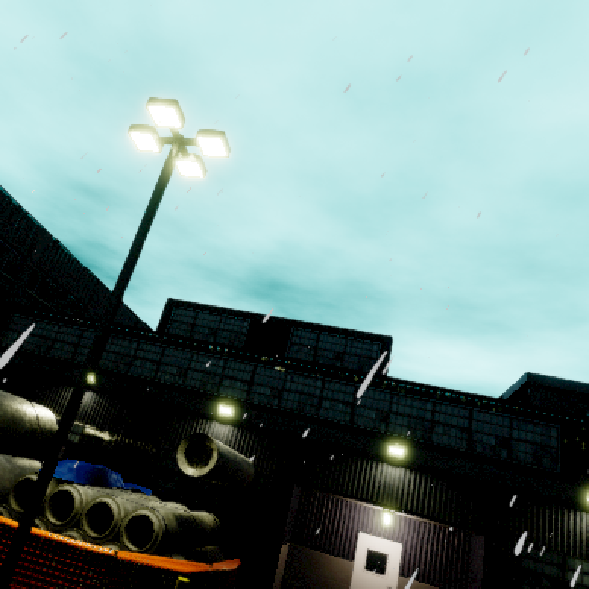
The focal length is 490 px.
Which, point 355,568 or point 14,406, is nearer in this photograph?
point 14,406

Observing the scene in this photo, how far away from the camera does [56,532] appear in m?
11.7

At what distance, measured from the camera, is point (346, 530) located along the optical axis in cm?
1773

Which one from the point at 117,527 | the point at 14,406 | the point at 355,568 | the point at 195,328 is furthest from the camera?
the point at 195,328

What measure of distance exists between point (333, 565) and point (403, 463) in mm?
4539

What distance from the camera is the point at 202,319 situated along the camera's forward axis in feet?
76.0

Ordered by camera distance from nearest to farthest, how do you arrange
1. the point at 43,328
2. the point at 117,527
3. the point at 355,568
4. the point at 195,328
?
the point at 117,527
the point at 355,568
the point at 43,328
the point at 195,328

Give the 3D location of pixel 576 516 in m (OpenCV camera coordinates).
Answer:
(8.41, 6.75, 15.52)

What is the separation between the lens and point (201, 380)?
18.7m

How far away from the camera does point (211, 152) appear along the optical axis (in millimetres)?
11406

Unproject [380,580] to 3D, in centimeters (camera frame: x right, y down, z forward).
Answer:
(284, 983, 1701)

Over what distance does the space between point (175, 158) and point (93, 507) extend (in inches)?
344

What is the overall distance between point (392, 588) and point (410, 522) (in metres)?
2.18

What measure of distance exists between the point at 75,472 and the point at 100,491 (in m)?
0.88

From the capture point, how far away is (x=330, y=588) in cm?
1703

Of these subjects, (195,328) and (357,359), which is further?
(195,328)

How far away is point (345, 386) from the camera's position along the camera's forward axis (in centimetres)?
1805

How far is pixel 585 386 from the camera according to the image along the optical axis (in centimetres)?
3616

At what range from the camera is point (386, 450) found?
16.9 metres

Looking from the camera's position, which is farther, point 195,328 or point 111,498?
point 195,328

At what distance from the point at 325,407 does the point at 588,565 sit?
8841 millimetres

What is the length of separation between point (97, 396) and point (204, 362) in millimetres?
4460

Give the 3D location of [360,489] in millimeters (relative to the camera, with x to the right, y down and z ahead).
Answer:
(2097, 6494, 16400)
